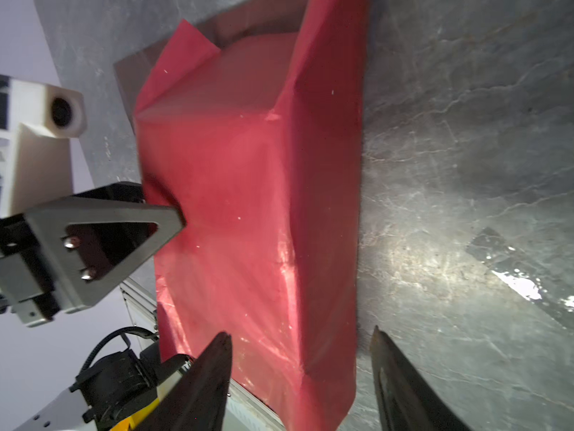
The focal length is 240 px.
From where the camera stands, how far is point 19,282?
0.153 meters

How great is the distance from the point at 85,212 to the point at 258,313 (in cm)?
12.0

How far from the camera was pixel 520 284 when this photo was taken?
12.1 cm

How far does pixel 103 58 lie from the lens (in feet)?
1.136

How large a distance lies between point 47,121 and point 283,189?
0.172m

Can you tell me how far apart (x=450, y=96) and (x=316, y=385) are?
0.172 metres

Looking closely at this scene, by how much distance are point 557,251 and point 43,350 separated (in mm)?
865

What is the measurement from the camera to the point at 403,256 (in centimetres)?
15.7

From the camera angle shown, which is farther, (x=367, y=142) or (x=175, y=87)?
(x=175, y=87)

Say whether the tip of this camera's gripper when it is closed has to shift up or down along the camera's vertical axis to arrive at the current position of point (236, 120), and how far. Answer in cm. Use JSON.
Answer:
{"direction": "up", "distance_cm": 8.9}

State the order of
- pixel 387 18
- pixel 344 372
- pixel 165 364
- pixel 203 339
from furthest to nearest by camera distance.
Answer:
pixel 165 364 > pixel 203 339 > pixel 344 372 > pixel 387 18

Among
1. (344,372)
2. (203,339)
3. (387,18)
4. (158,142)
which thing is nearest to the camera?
(387,18)

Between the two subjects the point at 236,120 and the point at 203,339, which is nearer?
the point at 236,120

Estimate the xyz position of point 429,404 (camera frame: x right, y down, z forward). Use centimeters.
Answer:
(3.5, 4.2, 5.7)

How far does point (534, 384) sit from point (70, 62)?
0.681m

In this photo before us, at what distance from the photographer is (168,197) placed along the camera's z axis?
174 millimetres

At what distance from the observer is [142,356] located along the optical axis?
41.0 cm

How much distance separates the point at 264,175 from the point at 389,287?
120 millimetres

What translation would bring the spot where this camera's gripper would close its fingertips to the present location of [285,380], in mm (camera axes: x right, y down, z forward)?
(-5, 46, 55)

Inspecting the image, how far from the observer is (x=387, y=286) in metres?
0.170

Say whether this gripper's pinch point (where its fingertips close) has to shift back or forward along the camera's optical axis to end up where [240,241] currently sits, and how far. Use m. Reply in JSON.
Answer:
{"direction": "forward", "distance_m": 0.043}

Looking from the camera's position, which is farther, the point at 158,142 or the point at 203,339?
the point at 203,339

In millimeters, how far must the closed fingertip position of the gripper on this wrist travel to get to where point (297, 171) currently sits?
67

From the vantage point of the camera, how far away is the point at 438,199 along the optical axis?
5.25 inches

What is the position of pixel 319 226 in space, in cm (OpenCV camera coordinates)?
(1.7, 0.5, 12.6)

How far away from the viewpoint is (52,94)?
167 mm

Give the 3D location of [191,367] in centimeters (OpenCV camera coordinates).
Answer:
(-2.9, 4.4, 7.8)
